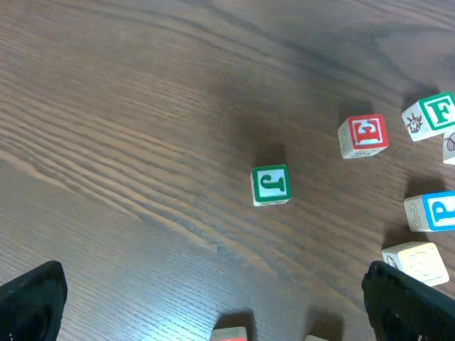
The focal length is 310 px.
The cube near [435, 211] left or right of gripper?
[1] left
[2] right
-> 2
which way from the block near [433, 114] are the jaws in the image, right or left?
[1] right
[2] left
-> 2
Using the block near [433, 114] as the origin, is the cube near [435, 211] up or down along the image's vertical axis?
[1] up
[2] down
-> 2
